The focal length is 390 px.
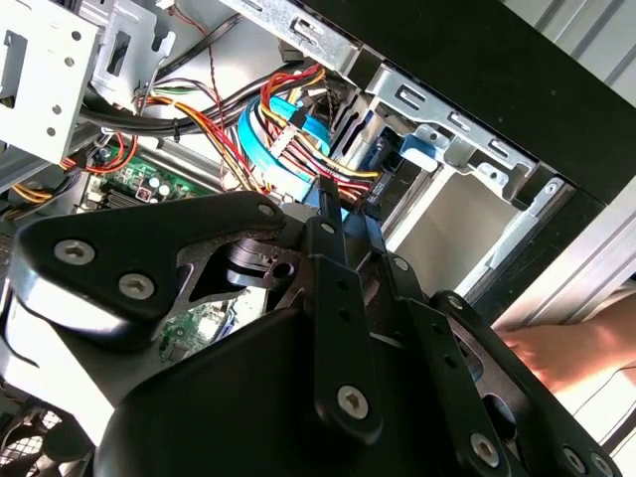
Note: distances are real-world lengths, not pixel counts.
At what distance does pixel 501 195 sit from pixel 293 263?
0.127 m

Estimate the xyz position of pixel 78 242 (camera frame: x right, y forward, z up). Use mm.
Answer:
(-44, 72, -1)

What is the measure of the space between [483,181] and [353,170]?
0.223ft

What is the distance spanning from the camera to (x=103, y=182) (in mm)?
323

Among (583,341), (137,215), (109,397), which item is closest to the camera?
(109,397)

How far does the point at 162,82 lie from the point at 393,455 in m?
0.305

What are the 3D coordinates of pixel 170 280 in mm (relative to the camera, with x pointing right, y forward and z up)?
(-28, 74, -8)

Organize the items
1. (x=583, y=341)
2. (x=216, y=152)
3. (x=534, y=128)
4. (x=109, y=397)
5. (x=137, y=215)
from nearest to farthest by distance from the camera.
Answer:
(x=109, y=397) < (x=137, y=215) < (x=534, y=128) < (x=216, y=152) < (x=583, y=341)

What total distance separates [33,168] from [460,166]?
0.737ft

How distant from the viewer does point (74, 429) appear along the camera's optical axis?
0.337 metres

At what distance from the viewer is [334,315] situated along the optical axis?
8.3 centimetres

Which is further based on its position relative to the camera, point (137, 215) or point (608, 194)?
point (608, 194)

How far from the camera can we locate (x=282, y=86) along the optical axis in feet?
0.606

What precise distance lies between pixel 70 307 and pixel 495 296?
7.38 inches

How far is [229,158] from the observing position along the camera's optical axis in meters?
0.255

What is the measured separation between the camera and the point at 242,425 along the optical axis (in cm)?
6.0

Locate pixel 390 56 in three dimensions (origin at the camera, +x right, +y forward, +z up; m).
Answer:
(0.027, 0.143, 0.066)

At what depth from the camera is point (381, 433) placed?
0.069 metres

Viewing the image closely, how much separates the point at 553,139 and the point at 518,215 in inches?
1.53

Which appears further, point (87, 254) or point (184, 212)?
point (184, 212)

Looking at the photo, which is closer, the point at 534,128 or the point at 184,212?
the point at 184,212

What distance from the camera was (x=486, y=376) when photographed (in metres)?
0.104

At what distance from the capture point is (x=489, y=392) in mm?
101
